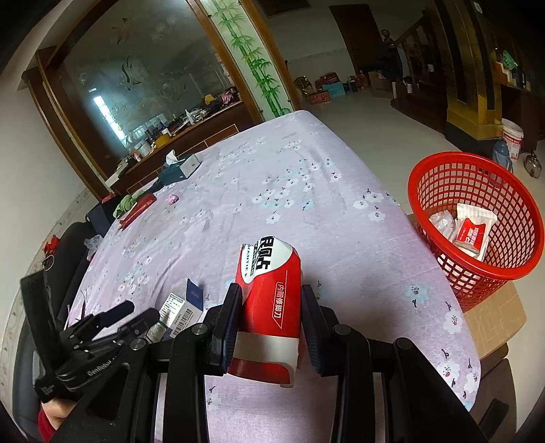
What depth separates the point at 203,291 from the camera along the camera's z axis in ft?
0.863

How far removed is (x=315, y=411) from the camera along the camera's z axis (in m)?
0.115

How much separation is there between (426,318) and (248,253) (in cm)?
15.2

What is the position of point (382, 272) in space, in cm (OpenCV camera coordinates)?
(10.8, 3.5, 17.5)

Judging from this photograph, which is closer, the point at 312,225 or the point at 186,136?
the point at 312,225

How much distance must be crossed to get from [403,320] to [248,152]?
0.541 meters

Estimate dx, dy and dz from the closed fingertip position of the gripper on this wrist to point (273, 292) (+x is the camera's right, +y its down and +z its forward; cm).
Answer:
(0.2, -0.7, -2.5)

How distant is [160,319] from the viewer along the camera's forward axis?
210 mm

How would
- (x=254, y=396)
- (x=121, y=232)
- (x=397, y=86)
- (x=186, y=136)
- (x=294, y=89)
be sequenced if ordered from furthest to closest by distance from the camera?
(x=397, y=86) > (x=186, y=136) > (x=294, y=89) > (x=121, y=232) > (x=254, y=396)

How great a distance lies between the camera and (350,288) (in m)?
0.181

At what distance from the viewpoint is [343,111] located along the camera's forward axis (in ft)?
8.510

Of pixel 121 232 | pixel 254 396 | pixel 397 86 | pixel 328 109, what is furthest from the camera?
pixel 328 109

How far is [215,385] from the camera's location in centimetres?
16.2

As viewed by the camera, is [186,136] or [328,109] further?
[328,109]

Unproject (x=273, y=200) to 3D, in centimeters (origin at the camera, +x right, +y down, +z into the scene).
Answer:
(0.8, -5.7, 33.7)

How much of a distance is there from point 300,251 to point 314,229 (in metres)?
0.034

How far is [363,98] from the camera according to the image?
278.4 centimetres

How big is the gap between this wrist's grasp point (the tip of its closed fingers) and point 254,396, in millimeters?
105

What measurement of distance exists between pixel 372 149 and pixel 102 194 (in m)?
2.481

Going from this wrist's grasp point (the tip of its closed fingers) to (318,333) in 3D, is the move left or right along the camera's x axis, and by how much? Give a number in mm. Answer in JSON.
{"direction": "right", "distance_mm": 19}

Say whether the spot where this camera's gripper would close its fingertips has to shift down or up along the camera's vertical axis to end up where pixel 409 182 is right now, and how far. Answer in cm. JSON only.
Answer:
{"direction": "up", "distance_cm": 9.9}

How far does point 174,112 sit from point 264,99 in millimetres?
586

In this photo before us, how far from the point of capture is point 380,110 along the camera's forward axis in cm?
222.9

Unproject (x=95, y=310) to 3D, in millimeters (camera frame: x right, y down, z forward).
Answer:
(-421, 183, 353)

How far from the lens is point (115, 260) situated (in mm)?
467

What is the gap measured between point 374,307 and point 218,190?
394 millimetres
